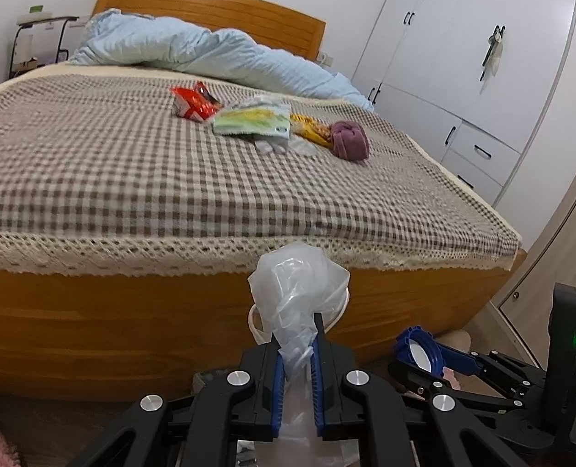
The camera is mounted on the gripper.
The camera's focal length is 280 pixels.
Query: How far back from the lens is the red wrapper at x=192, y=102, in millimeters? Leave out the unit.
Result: 369
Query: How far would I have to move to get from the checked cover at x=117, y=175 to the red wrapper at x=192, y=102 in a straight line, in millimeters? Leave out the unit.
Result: 207
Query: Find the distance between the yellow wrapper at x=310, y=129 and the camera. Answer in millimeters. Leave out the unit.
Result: 536
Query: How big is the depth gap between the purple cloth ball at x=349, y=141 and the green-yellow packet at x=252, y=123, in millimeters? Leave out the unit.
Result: 134
